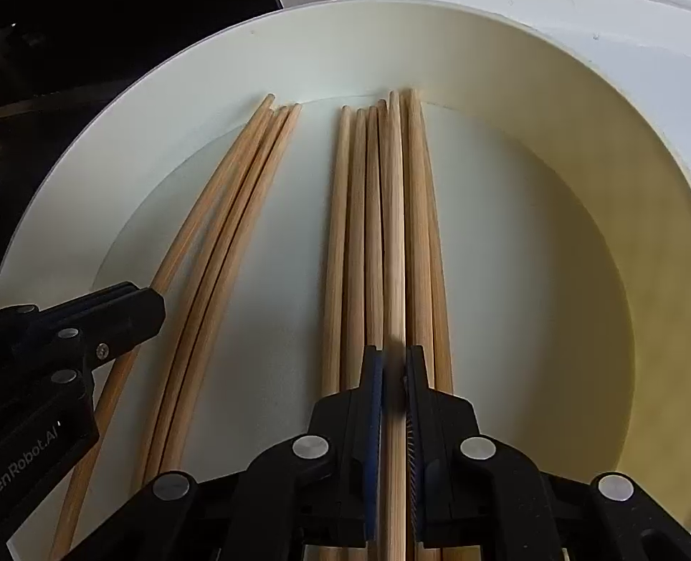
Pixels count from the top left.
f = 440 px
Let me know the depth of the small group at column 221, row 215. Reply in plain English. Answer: 20.4 cm from the camera.
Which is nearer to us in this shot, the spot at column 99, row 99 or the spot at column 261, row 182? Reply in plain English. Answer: The spot at column 261, row 182 is closer to the camera.
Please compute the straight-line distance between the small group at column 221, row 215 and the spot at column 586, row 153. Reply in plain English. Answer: ~16.4 cm
